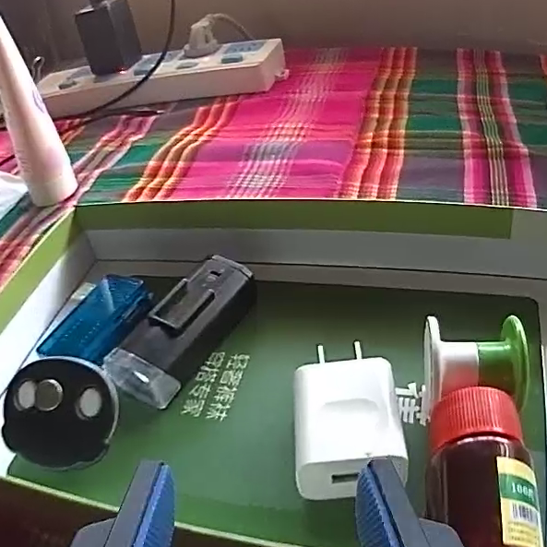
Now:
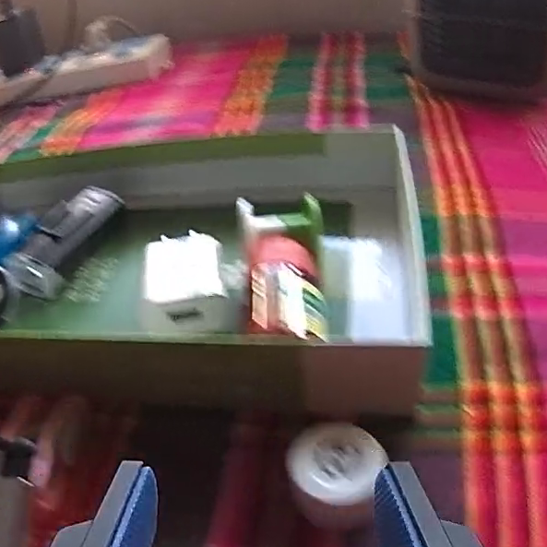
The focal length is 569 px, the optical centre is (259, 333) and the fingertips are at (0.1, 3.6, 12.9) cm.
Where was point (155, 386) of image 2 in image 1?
out of view
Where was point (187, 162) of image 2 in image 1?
[331, 229]
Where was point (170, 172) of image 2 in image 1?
[308, 238]
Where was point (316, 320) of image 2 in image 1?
[531, 523]
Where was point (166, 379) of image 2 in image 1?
out of view
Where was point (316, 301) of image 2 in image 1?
[529, 489]
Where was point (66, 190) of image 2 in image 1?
[178, 250]
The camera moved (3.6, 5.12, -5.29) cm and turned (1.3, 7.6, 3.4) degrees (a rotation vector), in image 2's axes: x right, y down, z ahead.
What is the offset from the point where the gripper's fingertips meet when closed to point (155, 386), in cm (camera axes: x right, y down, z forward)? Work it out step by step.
Same point in image 1: out of view, so can't triangulate
Depth by eye ≈ 19.1 cm
Right of the camera = (x − centre x) × depth ÷ focal length = (155 − 259) × 19.1 ÷ 569 = -3.5 cm
Down from the camera = (y − centre y) × depth ÷ focal length = (386 − 333) × 19.1 ÷ 569 = 1.8 cm
Offset = (right, down, depth) − fingertips = (-3.5, 1.8, 19.1) − (0.1, 3.6, 12.9) = (-3.6, -1.8, 6.2) cm
Between the fingers? no
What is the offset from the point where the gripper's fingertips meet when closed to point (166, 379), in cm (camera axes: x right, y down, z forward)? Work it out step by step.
Same point in image 1: out of view, so can't triangulate
Depth by eye ≈ 18.7 cm
Right of the camera = (x − centre x) × depth ÷ focal length = (166 − 259) × 18.7 ÷ 569 = -3.1 cm
Down from the camera = (y − centre y) × depth ÷ focal length = (379 − 333) × 18.7 ÷ 569 = 1.5 cm
Offset = (right, down, depth) − fingertips = (-3.1, 1.5, 18.7) − (0.1, 3.6, 12.9) = (-3.2, -2.1, 5.8) cm
Between the fingers? no
